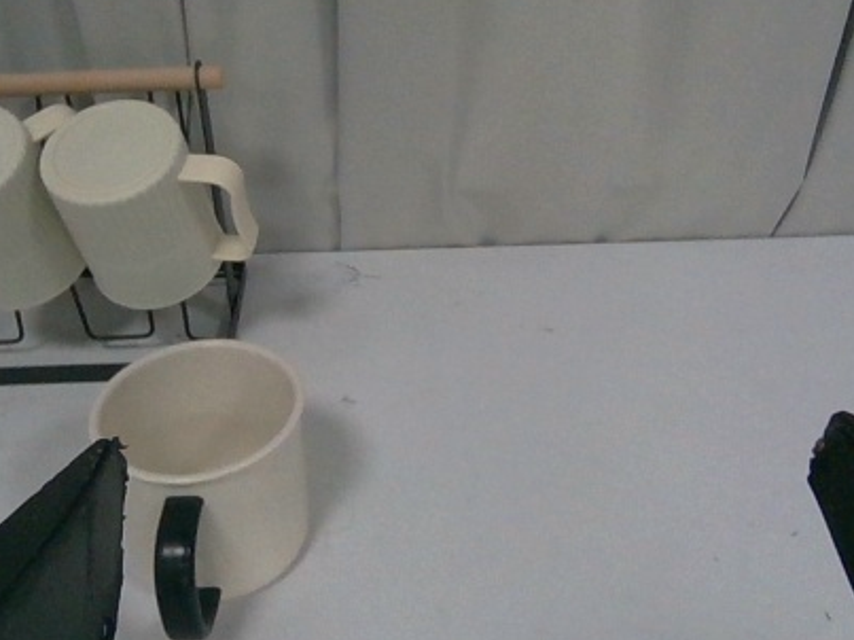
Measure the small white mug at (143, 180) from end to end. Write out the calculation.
Physical size ≈ 11.6 cm
Opposite edges: (104, 104), (200, 288)
Size in pixels = √((200 - 104)² + (288 - 104)²) = 208 px
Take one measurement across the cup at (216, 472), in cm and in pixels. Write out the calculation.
Physical size ≈ 12.0 cm
Opposite edges: (173, 346), (256, 588)
Size in pixels = √((256 - 173)² + (588 - 346)²) = 256 px
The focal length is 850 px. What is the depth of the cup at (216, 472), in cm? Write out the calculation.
Distance from the camera = focal length × physical size / size in pixels = 850 × 12.0 / 256 = 39.8 cm
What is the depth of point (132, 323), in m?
0.557
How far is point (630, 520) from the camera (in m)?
0.423
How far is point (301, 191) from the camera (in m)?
0.616
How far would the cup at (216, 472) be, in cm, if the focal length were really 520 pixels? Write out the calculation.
Distance from the camera = focal length × physical size / size in pixels = 520 × 12.0 / 256 = 24.4 cm
